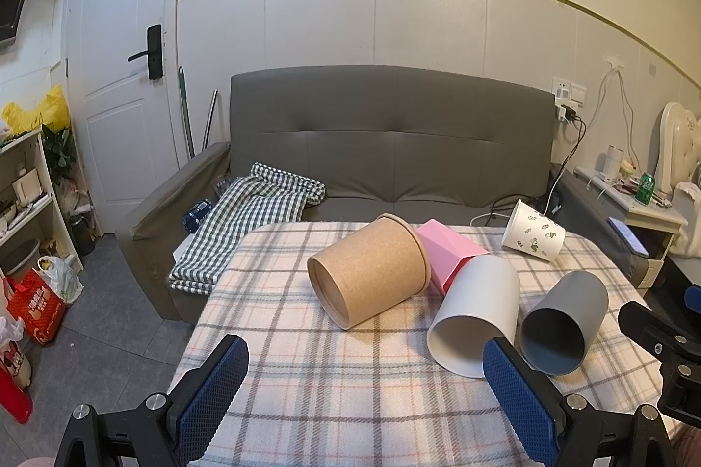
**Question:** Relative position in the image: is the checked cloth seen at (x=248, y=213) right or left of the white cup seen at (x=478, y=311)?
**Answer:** left

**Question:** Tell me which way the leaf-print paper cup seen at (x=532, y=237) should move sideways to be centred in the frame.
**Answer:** left

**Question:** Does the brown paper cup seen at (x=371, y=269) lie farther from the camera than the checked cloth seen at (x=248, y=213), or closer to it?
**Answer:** closer

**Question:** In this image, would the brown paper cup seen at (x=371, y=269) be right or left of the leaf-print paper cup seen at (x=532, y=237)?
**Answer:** left

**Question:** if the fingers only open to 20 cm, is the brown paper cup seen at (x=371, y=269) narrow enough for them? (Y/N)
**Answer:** Y

